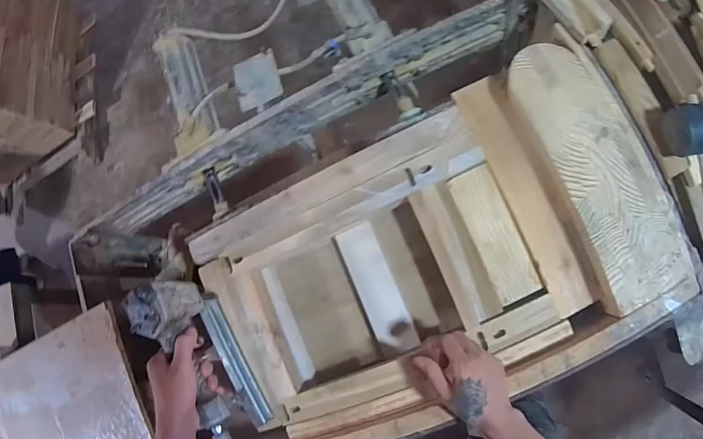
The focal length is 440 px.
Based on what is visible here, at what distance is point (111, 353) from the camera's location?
66.9 cm

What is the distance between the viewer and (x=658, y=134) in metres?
0.48

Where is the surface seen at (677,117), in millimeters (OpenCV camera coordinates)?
(417, -127, 426)

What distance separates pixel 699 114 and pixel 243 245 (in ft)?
2.28

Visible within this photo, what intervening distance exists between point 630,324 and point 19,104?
2.18 metres

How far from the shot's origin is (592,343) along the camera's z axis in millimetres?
493

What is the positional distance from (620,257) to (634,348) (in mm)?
863

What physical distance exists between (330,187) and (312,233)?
0.246ft

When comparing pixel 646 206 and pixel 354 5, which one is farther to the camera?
pixel 354 5

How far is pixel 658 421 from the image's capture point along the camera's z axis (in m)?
1.06

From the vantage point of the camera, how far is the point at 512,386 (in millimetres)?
515

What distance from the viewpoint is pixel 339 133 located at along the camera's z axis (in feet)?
4.96

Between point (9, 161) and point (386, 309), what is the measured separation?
2.17 m

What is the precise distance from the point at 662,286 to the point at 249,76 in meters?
0.71

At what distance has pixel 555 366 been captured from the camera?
1.658ft

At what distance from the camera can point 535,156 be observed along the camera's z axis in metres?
0.58

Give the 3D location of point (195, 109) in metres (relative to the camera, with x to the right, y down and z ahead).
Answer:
(-0.288, -0.204, 0.751)

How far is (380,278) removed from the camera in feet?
2.18

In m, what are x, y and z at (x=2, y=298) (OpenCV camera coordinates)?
(-0.972, 0.226, 0.909)
